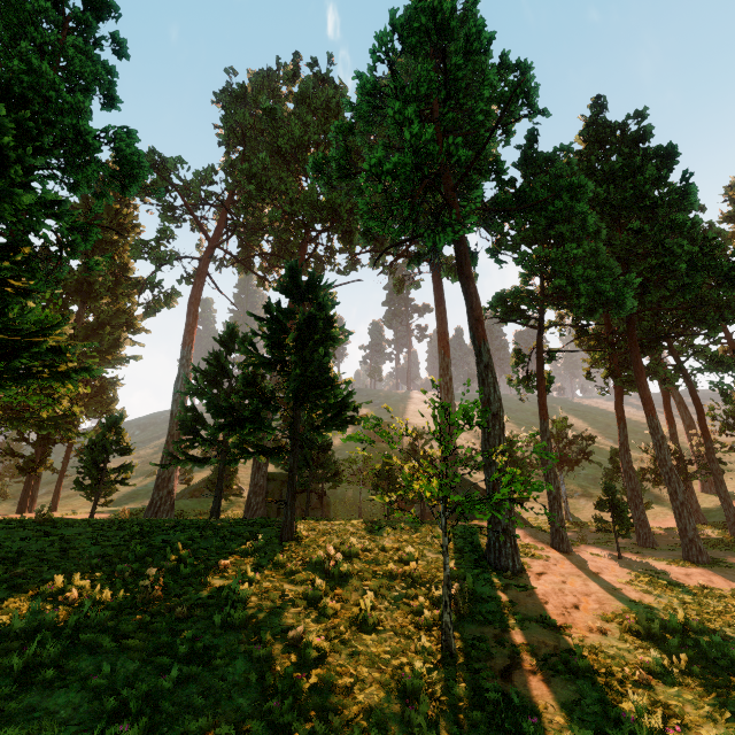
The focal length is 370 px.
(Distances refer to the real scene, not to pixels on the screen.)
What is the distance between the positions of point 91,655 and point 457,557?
10.9 meters

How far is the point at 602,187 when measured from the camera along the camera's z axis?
77.4 ft

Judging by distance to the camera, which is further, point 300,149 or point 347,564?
point 300,149

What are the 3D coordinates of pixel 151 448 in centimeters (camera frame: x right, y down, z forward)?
(-4418, 1652, 7500)

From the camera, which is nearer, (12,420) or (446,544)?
(446,544)

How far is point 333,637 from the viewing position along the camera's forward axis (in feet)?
25.2

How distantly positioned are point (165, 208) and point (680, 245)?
44.3m

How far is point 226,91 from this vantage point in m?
41.6

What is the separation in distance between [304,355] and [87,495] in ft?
77.0

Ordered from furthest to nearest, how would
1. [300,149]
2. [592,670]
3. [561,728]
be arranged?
[300,149] > [592,670] > [561,728]

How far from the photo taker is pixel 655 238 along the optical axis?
21125 millimetres

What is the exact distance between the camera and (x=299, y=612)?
27.8 ft

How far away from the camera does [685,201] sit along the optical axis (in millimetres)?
21375

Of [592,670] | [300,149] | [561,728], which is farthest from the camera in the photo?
[300,149]

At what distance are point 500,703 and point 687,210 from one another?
30.1 m

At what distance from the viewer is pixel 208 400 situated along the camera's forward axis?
12.3 metres

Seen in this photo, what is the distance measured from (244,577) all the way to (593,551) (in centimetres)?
1812

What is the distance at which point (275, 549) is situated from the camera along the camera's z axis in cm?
1232

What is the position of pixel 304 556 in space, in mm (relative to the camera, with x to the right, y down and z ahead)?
(-1989, 6004, 11680)

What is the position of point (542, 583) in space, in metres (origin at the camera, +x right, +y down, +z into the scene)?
(5.66, 6.99, 11.87)

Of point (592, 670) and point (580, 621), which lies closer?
point (592, 670)

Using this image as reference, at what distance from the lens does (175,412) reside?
28.5 meters

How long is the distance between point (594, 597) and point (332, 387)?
10.3 meters
